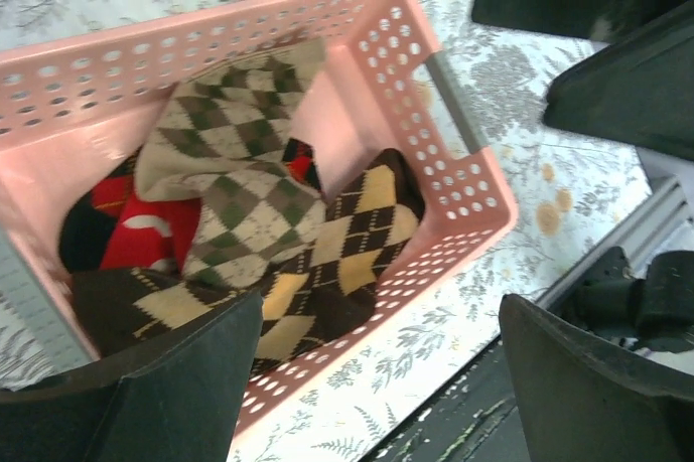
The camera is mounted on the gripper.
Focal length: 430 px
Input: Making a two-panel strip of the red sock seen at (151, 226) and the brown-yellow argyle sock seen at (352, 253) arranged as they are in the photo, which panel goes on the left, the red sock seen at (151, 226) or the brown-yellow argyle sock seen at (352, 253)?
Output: the red sock
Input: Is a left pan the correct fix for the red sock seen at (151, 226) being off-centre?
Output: yes
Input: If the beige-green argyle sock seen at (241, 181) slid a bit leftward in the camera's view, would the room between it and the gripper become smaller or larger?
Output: larger
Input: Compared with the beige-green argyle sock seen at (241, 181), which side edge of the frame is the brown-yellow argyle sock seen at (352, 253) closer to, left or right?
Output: right
